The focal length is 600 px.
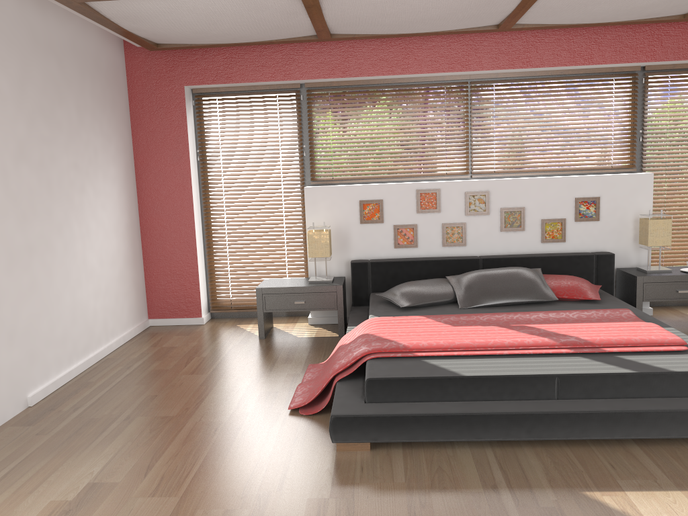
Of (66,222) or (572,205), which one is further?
(572,205)

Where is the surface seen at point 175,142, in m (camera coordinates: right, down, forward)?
(-1.47, -1.00, 5.19)

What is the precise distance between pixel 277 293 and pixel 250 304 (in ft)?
2.78

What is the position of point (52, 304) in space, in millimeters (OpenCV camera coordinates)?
(-1889, 302, 3856)

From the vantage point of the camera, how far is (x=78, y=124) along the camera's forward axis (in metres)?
4.27

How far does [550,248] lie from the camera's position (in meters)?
5.04

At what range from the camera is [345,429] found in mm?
2782

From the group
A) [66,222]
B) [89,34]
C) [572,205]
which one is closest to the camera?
[66,222]

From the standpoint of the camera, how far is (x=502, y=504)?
91.5 inches

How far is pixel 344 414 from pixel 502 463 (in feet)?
2.43

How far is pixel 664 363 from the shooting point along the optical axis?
295cm

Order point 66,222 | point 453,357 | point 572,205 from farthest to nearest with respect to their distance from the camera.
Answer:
point 572,205
point 66,222
point 453,357

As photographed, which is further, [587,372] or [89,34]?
[89,34]

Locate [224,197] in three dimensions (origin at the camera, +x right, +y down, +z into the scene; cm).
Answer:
(-109, -55, 543)

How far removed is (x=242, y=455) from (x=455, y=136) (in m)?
3.46

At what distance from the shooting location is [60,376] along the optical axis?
391 centimetres

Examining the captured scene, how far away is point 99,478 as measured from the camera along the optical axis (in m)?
2.67

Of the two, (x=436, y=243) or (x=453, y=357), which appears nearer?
(x=453, y=357)

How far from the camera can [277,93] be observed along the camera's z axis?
5.30m

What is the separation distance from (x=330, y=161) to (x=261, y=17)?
1.64m

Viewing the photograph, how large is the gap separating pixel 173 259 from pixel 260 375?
1866mm

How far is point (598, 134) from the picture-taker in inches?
203

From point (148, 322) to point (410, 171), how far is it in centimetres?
272
